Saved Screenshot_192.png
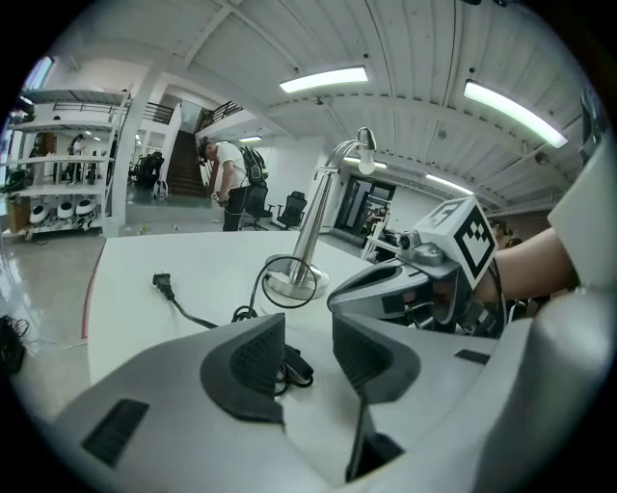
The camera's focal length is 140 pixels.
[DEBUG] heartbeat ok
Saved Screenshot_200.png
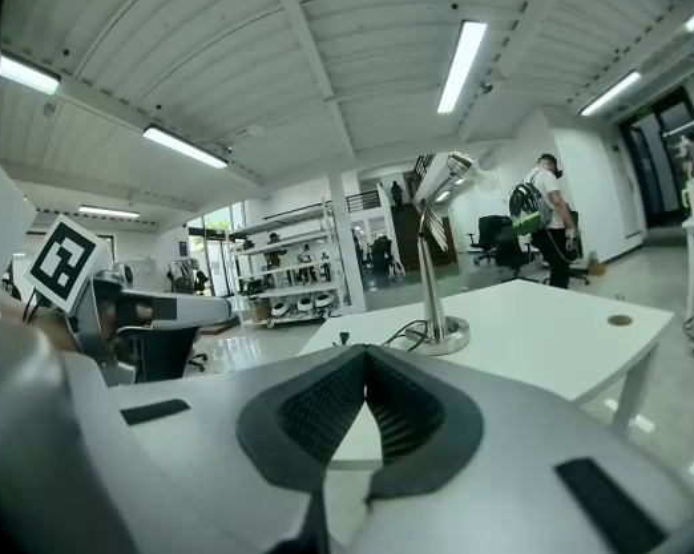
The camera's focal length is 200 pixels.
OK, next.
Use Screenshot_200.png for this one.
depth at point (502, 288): 60.9 centimeters
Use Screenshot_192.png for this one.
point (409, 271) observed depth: 12.9 centimeters
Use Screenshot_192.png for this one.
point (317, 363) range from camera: 14.8 centimeters
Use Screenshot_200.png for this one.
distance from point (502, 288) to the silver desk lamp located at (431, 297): 42.8 centimeters
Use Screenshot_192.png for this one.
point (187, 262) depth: 24.1 centimeters
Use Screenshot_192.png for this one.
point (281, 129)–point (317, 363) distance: 437.7 centimeters
